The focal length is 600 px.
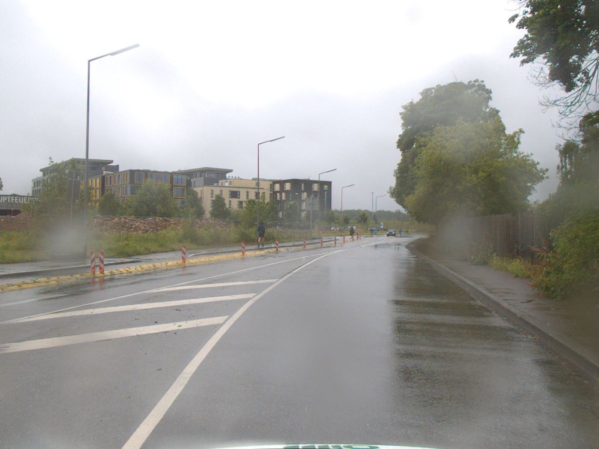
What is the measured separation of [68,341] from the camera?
25.1 feet

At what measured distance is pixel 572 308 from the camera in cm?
1118

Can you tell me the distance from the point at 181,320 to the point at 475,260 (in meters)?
18.4

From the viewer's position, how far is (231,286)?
1480 cm

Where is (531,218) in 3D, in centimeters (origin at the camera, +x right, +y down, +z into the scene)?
(764, -19, 1995)

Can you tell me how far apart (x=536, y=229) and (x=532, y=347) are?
478 inches

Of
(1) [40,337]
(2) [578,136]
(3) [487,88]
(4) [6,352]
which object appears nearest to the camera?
(4) [6,352]

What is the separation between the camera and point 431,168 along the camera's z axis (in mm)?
38883

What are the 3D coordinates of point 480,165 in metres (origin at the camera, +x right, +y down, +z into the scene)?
(11.52, -3.57, 38.36)

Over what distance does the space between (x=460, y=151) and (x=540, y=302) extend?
1198 inches

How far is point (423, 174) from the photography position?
39345mm

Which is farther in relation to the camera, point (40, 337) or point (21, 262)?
point (21, 262)

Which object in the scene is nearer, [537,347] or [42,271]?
[537,347]

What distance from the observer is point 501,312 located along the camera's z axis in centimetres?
1167

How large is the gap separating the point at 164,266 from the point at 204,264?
1.64 meters

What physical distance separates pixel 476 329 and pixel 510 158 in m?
31.0

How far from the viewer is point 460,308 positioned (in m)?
11.9

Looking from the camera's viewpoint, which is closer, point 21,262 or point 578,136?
point 21,262

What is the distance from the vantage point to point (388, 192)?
51070mm

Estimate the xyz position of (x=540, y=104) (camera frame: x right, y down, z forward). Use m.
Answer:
(10.24, -4.83, 25.61)

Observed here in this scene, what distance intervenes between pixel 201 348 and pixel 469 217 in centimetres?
2832

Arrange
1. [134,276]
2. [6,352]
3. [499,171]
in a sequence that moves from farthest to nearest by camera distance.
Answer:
1. [499,171]
2. [134,276]
3. [6,352]

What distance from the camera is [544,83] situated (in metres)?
26.4
